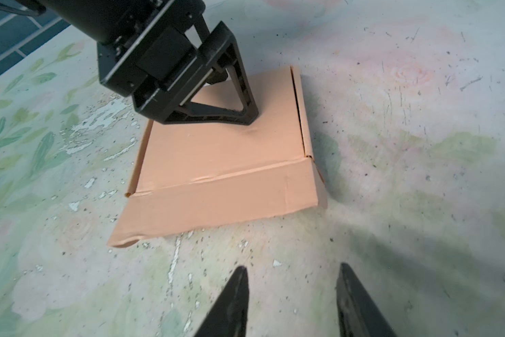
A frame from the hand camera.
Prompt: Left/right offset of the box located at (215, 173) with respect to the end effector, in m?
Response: left 0.056 meters

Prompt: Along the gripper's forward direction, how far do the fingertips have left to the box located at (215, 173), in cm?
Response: 8.7 centimeters

